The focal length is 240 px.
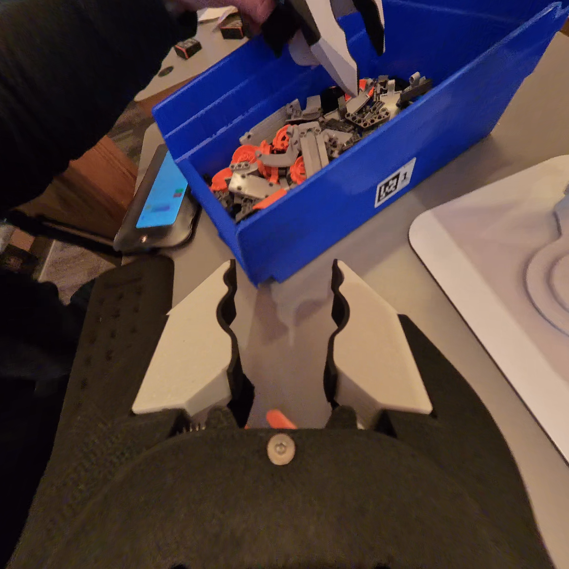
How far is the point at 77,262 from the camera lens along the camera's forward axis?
153.4 cm

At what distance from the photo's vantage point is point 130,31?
0.220m

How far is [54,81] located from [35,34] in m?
0.031

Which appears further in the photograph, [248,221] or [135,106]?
[135,106]

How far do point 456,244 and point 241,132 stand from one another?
27.1 cm

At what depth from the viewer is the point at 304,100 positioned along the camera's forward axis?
1.007 ft

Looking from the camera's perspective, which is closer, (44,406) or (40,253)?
(44,406)

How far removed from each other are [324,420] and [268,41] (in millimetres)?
331

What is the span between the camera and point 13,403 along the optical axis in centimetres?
20.4

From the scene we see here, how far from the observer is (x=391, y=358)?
0.243 feet

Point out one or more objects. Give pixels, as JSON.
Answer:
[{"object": "grey table", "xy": [385, 292]}]

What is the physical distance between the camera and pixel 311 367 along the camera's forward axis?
0.649 ft

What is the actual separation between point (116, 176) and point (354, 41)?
0.518 m

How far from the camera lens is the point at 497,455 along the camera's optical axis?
0.172ft

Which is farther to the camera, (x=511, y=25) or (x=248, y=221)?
(x=511, y=25)

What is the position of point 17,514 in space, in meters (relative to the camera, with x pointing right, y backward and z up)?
(-0.199, -0.178, -0.172)

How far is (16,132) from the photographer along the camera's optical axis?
236 millimetres

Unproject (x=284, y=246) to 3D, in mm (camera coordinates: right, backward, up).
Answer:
(0, -186, 30)
